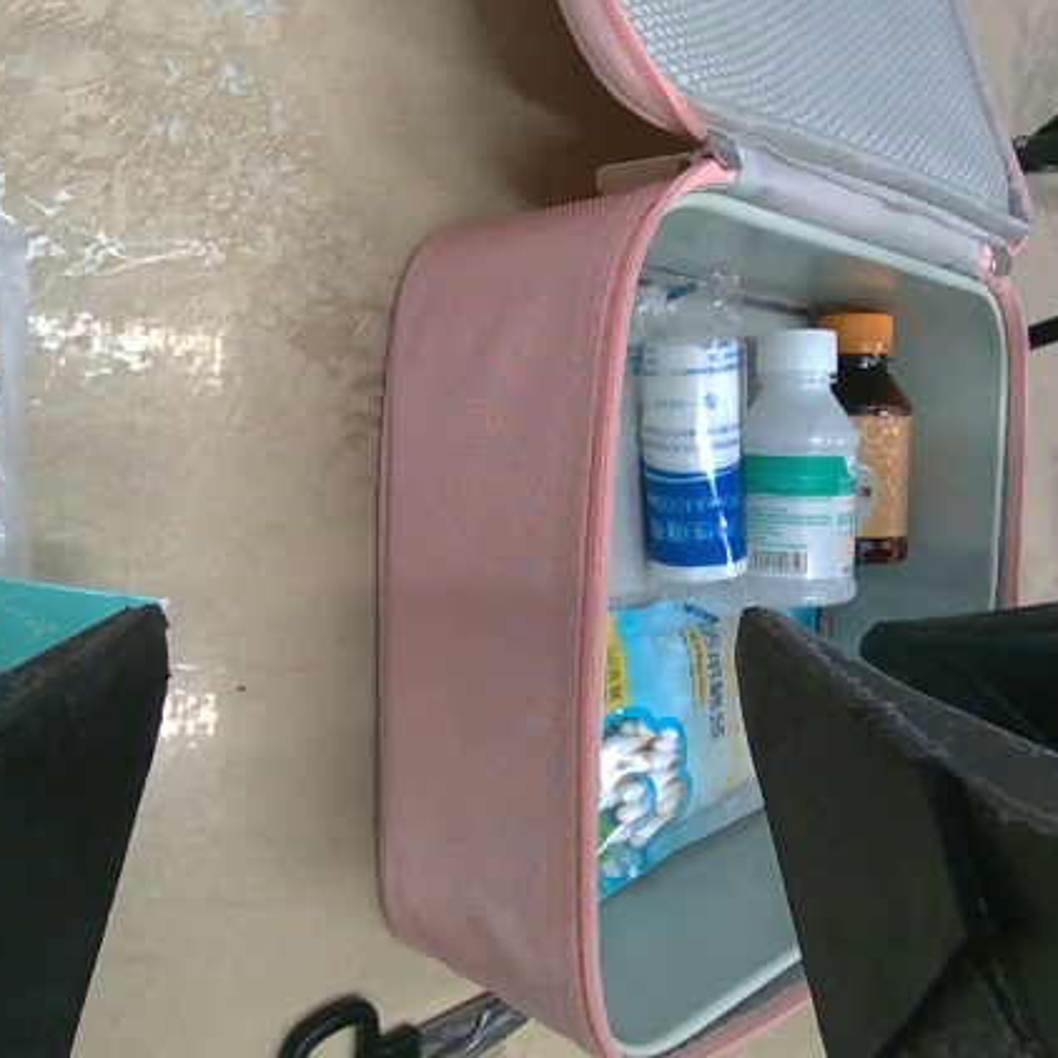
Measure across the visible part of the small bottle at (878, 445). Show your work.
True size: about 10.1 cm
Edge pixels: (860, 313), (894, 561)
Apparent size = sqrt((894 - 860)^2 + (561 - 313)^2) = 250 px
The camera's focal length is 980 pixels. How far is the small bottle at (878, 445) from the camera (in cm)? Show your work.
Distance = focal length * true size / apparent size = 980 * 10.1 / 250 = 39.6 cm
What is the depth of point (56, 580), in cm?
21.2
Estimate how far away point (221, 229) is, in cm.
23.4
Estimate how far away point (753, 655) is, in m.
0.140
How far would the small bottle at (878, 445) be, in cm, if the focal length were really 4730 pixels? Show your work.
Distance = focal length * true size / apparent size = 4730 * 10.1 / 250 = 191.1 cm
